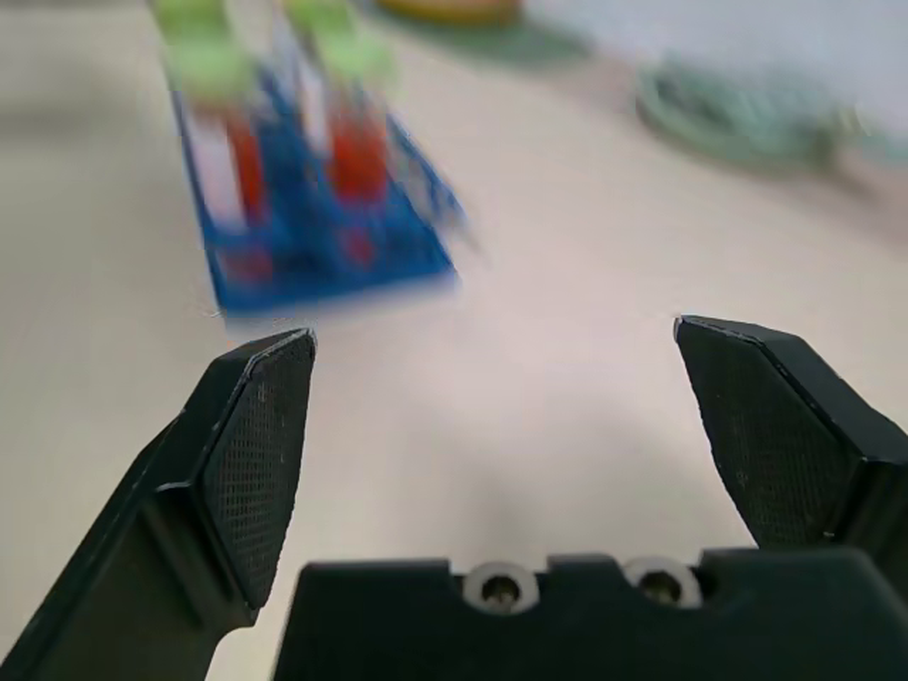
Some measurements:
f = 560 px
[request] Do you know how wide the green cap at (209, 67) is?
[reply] About 1.0 inches.
